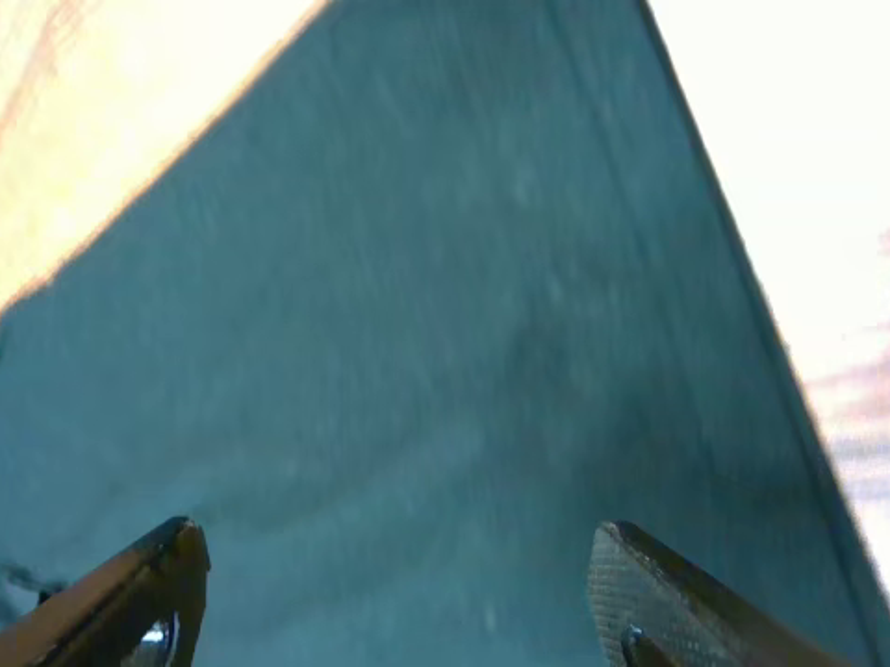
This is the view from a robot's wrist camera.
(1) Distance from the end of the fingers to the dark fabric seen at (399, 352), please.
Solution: 9.9 cm
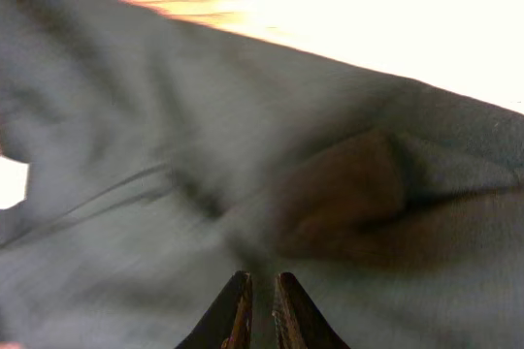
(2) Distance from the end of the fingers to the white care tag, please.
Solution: 21.0 cm
